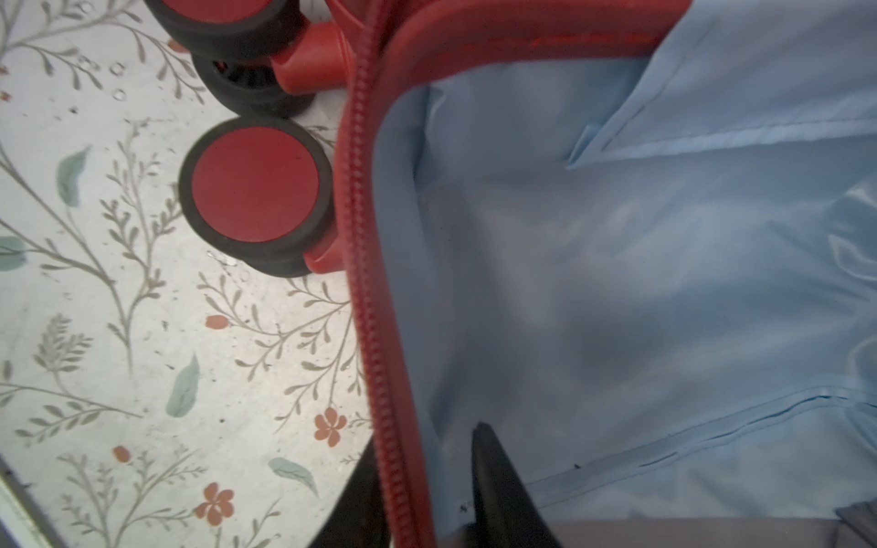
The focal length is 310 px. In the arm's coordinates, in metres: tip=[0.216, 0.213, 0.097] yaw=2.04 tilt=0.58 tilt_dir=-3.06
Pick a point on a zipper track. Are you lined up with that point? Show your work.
Zipper track: at (391, 463)
Spot straight below the gripper: (400, 372)
Offset right in the image ≈ -0.017 m
Offset up in the image ≈ 0.013 m, after correcting for the viewing angle (in raw pixels, the point is below the landing spot)
Image right, in the arm's axes = (cos(yaw), sin(yaw)) = (cos(2.04), sin(2.04)) = (-0.452, 0.892)
Image up, in the arm's axes = (-sin(yaw), cos(yaw)) = (-0.892, -0.452)
Move = offset right * image right + offset up * image up = -0.017 * (-0.452, 0.892) + 0.013 * (-0.892, -0.452) = (-0.004, -0.021) m
New position = tip + move = (0.216, 0.213) + (-0.004, -0.021) = (0.212, 0.192) m
Length of the move = sqrt((-0.004)^2 + (-0.021)^2) = 0.021 m
Lined up (within 0.02 m)? 0.021 >= 0.02, so no
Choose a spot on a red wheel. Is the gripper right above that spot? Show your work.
Red wheel: at (223, 29)
Spot straight below the gripper: (400, 372)
Offset right in the image ≈ -0.078 m
Offset up in the image ≈ 0.137 m
Image right, in the arm's axes = (cos(yaw), sin(yaw)) = (cos(2.04), sin(2.04)) = (-0.452, 0.892)
Image up, in the arm's axes = (-sin(yaw), cos(yaw)) = (-0.892, -0.452)
Move = offset right * image right + offset up * image up = -0.078 * (-0.452, 0.892) + 0.137 * (-0.892, -0.452) = (-0.087, -0.132) m
New position = tip + move = (0.216, 0.213) + (-0.087, -0.132) = (0.129, 0.081) m
Length of the move = sqrt((-0.087)^2 + (-0.132)^2) = 0.158 m
Lined up (within 0.02 m)? 0.158 >= 0.02, so no
